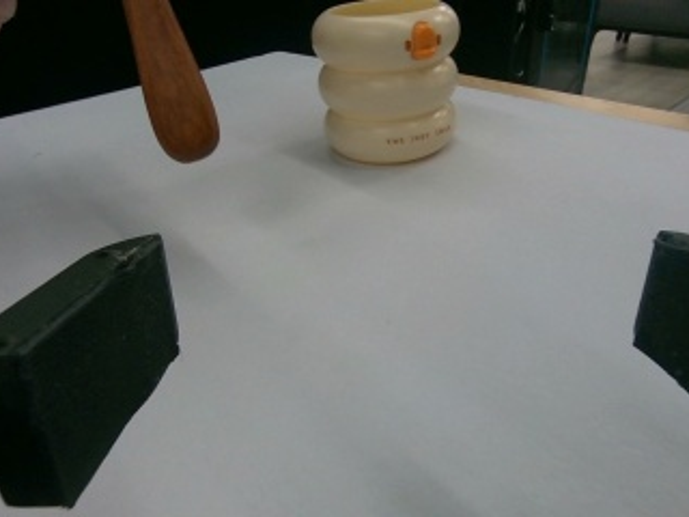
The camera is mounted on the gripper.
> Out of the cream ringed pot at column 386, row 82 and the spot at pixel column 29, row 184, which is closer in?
the cream ringed pot at column 386, row 82
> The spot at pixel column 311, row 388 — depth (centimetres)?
18.5 centimetres
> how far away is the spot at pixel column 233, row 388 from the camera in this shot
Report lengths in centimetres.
18.9 centimetres
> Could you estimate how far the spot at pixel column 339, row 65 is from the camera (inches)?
12.3 inches
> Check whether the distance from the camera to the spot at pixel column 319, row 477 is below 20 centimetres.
yes
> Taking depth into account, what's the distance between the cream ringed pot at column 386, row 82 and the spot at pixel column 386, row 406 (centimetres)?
21.6 centimetres
